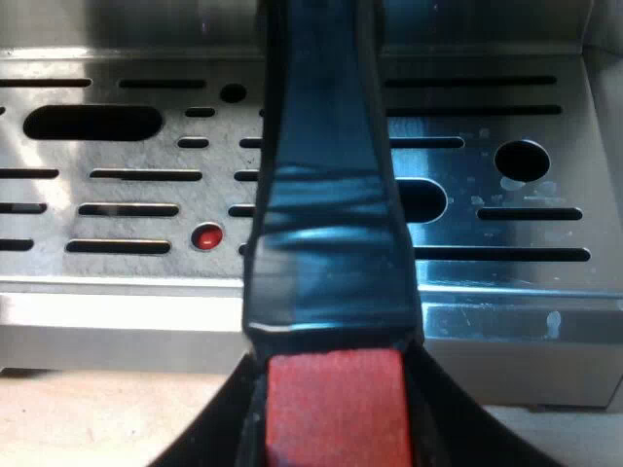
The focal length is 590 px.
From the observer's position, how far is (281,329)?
86 mm

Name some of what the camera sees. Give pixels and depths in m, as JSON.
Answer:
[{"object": "drip tray", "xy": [496, 107], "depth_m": 0.229}, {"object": "handle", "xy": [325, 194], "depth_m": 0.095}]

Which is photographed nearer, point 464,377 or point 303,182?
point 303,182

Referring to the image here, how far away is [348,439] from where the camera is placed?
0.265 feet

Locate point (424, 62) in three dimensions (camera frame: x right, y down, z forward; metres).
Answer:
(0.043, -0.074, 0.244)

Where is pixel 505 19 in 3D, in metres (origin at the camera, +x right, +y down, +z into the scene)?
(0.073, -0.088, 0.235)

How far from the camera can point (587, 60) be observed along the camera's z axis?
0.779 feet

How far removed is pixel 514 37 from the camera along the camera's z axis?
24.1cm

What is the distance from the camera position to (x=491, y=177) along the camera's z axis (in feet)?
0.693

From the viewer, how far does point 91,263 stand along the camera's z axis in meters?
0.206

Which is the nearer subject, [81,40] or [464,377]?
[464,377]

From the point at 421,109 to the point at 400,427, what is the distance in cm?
17.1

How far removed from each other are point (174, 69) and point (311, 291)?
0.194 metres

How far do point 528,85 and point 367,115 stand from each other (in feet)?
0.512

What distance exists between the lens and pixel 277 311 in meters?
0.087

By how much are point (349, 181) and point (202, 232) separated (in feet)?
0.407

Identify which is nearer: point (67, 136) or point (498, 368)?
point (498, 368)

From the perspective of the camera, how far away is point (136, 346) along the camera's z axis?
207 millimetres
